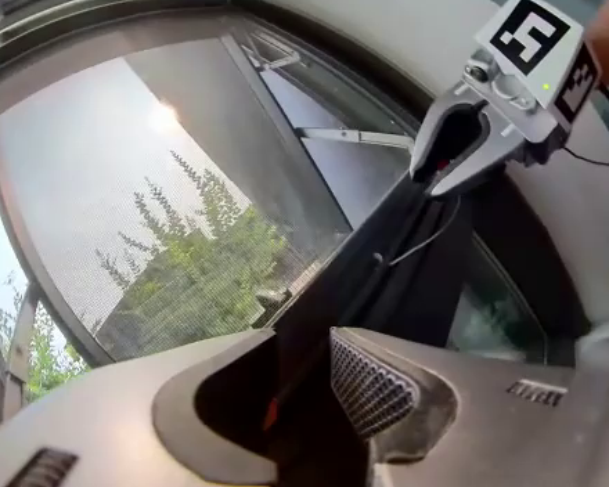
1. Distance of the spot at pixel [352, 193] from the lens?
Maybe 0.603 metres.
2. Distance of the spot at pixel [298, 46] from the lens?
Maybe 0.356 metres.
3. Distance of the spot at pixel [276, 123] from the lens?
Maybe 0.540 metres.
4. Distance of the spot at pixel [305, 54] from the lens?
Maybe 0.365 metres.
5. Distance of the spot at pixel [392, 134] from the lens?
Maybe 0.388 metres.
